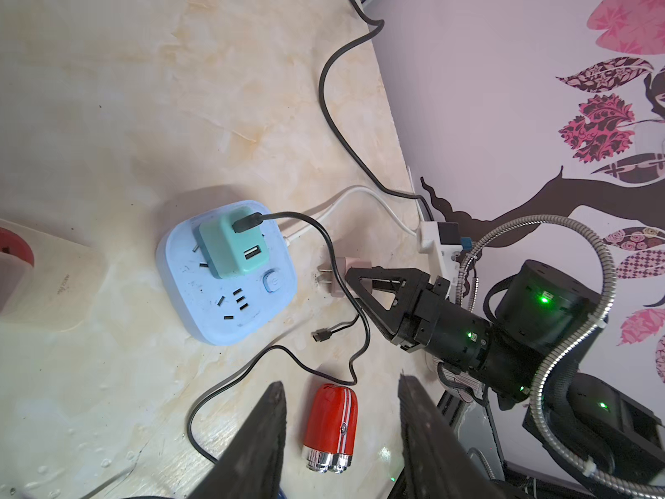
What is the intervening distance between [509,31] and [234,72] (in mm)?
444

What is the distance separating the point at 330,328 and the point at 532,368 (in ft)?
0.67

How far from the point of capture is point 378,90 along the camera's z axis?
0.49 metres

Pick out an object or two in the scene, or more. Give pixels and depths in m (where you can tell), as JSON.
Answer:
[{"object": "teal adapter", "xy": [231, 247], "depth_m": 0.181}, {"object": "loose cable plug", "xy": [319, 334]}]

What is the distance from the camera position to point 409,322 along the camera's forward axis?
278 millimetres

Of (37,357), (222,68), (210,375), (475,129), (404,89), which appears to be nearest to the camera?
(37,357)

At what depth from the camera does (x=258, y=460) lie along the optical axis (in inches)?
2.65

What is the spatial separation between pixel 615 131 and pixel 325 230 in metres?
0.44

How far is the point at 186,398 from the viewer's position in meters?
0.22

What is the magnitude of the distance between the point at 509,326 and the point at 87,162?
0.35 meters

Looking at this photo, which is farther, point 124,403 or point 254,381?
point 254,381

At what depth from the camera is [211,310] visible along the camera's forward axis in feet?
0.69

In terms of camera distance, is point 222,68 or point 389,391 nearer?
point 222,68

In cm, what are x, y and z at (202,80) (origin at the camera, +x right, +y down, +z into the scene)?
(-12.4, -15.1, 26.3)

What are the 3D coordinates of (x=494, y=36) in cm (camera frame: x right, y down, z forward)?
(27.1, -33.3, 44.8)

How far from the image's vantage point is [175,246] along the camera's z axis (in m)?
0.20

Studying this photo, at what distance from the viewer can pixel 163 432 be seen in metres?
0.21

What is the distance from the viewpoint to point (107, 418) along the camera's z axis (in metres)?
0.19
